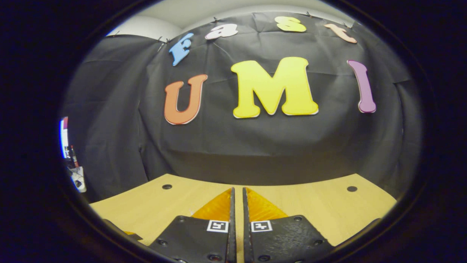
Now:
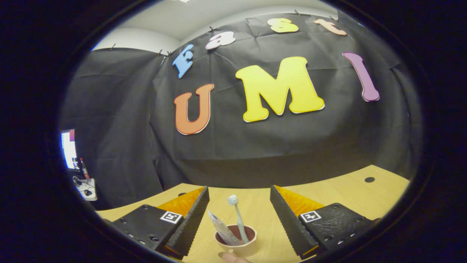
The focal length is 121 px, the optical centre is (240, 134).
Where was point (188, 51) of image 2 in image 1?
[187, 39]
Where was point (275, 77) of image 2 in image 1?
[271, 76]
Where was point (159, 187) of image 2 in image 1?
[144, 177]
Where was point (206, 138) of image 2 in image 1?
[194, 130]
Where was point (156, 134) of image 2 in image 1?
[144, 122]
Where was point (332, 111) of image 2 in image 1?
[325, 118]
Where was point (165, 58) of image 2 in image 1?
[163, 45]
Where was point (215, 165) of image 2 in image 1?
[200, 158]
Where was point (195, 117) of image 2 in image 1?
[185, 107]
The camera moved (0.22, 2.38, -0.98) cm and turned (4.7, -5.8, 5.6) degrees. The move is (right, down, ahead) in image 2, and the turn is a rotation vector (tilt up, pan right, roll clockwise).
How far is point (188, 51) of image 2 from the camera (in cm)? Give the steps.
In image 1: (187, 39)
Lens distortion: too large to triangulate
Estimated depth ≈ 74.8 cm
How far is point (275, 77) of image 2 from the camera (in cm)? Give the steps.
In image 1: (271, 76)
Lens distortion: too large to triangulate
Estimated depth ≈ 48.9 cm
